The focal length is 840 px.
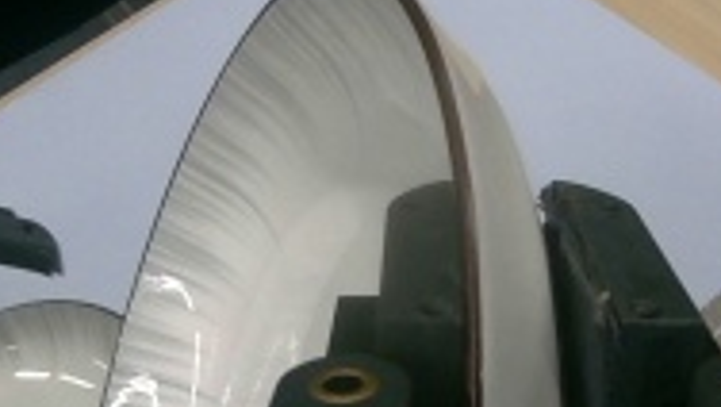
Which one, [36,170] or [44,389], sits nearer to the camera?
[44,389]

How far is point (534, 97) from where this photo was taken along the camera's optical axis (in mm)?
446

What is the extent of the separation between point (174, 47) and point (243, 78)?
1.284 feet

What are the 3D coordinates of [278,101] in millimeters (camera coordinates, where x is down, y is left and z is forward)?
(-22, 18, 185)

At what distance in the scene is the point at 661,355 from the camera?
72mm

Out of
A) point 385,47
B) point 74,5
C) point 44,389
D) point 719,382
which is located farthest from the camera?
point 74,5

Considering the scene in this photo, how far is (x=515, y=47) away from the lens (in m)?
0.471

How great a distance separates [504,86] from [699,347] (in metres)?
0.396

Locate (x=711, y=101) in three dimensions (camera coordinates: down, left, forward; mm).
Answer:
(-52, -179, 411)

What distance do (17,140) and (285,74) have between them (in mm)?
420

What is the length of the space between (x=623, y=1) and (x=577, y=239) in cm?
45.2

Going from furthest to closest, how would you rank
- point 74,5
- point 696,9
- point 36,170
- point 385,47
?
point 74,5
point 36,170
point 696,9
point 385,47

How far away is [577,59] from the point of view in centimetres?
45.3

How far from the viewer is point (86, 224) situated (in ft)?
1.603

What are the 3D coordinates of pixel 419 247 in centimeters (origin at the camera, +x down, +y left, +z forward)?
(0.5, -0.7, 9.1)

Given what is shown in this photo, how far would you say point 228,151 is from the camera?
0.191 meters

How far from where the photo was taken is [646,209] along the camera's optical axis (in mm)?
388

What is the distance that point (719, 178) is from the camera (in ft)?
1.262

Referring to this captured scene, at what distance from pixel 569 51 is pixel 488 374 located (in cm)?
41.1

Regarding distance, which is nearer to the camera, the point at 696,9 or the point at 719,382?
the point at 719,382

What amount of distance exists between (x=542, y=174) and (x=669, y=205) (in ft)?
0.210

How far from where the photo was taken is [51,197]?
1.678 feet

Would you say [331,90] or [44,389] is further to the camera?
[44,389]
